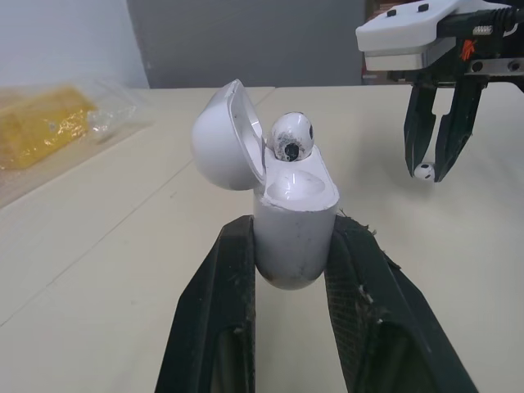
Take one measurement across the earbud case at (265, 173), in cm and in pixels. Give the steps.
True size ≈ 5.1 cm
Edges: (217, 92), (323, 268)
Apparent size = √((323 - 217)² + (268 - 92)²) = 205 px
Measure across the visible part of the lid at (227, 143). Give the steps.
True size ≈ 2.5 cm
Edges: (217, 91), (236, 189)
Apparent size = √((236 - 217)² + (189 - 91)²) = 100 px
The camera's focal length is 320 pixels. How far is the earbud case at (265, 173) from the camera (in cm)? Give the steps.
Depth = focal length · true size / apparent size = 320 · 5.1 / 205 = 8.0 cm
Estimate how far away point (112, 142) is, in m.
0.461
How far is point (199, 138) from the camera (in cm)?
7.2
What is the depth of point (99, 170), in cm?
39.7
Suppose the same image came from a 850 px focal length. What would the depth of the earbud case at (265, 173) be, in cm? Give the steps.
Depth = focal length · true size / apparent size = 850 · 5.1 / 205 = 21.1 cm
